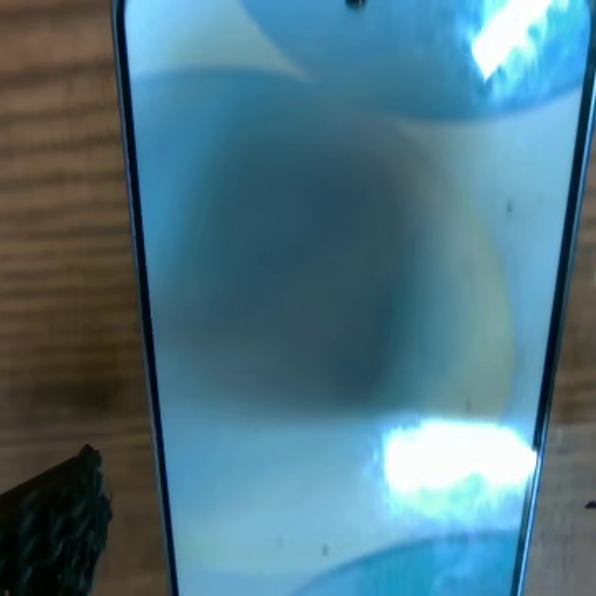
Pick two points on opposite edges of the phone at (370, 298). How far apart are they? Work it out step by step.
True size ≈ 7.8 cm
Opposite edges: (141, 298), (565, 298)
Apparent size = 565 − 141 = 424 px
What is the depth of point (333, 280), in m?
0.096
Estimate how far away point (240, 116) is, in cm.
8.8
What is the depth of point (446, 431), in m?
0.104
